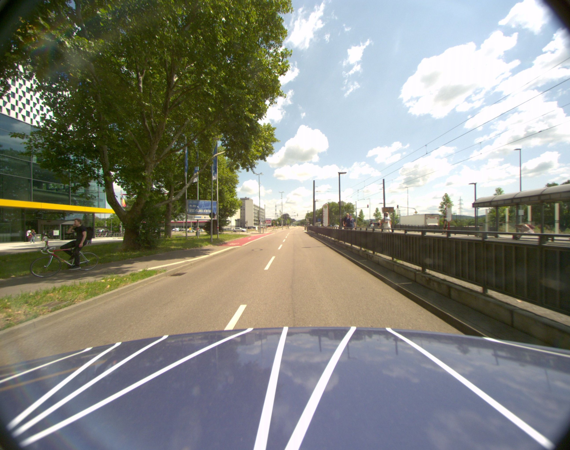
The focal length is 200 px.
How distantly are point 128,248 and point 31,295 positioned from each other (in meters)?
6.72

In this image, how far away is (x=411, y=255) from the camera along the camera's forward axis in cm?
482

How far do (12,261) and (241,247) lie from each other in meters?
12.2

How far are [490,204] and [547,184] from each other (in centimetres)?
5901

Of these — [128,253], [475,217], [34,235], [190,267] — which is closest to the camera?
[190,267]

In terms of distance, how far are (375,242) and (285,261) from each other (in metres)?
3.96

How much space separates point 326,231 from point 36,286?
16264mm

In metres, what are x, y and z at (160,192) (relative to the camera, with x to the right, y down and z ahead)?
(-17.99, -4.96, 28.58)

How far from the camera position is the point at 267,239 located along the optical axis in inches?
962

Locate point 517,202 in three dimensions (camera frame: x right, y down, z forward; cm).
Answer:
(1431, -154, 1240)

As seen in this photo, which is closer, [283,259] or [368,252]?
[368,252]

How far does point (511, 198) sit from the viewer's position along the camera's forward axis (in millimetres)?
12845

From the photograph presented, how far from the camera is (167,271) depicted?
7.46m

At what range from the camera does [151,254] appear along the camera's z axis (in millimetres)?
10939

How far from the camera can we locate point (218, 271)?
761cm

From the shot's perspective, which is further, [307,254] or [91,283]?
[307,254]

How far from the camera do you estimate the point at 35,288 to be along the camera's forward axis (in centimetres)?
569

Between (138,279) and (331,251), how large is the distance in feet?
30.0

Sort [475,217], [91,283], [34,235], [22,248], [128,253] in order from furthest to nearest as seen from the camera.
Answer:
[34,235]
[22,248]
[475,217]
[128,253]
[91,283]

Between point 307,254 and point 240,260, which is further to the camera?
point 307,254

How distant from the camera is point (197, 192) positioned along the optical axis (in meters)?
27.2

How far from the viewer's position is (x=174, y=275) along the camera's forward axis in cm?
717

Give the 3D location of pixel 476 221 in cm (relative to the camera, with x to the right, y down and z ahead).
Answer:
(1605, -49, 1691)
